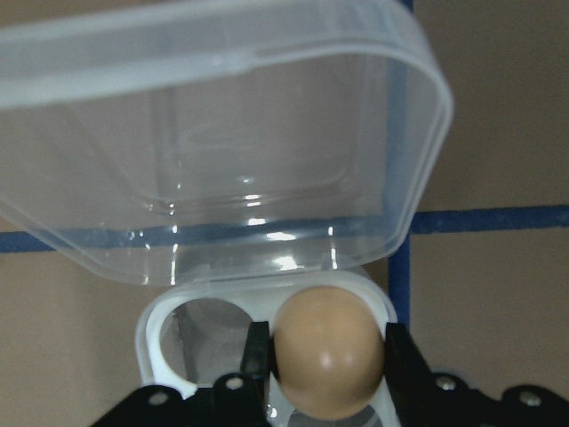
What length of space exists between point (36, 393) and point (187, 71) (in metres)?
0.174

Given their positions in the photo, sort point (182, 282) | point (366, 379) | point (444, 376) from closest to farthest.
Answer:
point (444, 376) < point (366, 379) < point (182, 282)

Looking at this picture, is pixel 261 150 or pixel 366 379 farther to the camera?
pixel 261 150

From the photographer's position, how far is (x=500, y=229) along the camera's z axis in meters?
0.182

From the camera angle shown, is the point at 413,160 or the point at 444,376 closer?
the point at 444,376

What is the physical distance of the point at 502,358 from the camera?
0.639 ft

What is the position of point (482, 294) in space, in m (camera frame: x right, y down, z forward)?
(0.089, 0.037, 0.189)

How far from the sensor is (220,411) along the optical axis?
0.099 m

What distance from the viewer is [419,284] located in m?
0.189

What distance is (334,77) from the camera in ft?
0.557

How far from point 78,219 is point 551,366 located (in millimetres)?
231

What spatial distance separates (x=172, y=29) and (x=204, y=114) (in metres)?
0.035

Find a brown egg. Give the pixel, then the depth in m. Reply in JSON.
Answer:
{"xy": [329, 351], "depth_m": 0.135}

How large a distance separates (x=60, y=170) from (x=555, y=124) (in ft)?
0.700

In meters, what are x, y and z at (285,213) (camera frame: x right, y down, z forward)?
(-0.001, 0.000, 0.183)

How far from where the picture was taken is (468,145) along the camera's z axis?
17.6cm

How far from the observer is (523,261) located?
0.185 m

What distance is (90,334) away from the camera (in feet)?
0.648
